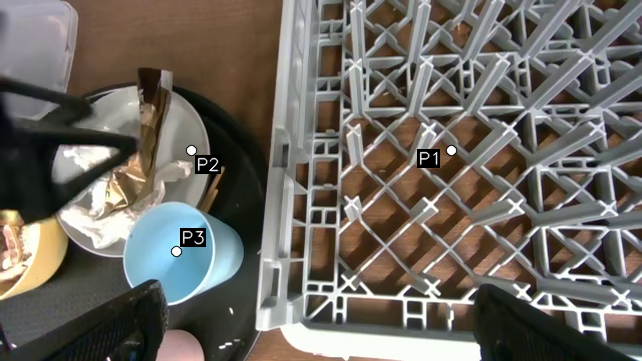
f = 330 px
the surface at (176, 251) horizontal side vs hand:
left
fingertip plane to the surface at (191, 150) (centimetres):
25.8
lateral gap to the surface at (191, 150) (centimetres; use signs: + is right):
-13.8
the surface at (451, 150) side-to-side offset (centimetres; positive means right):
+12.7
